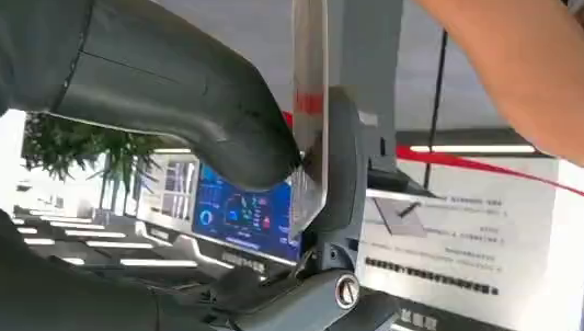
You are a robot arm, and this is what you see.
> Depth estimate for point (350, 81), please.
1.157 m
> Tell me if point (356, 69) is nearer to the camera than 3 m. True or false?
True
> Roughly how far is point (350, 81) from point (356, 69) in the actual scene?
0.040 m
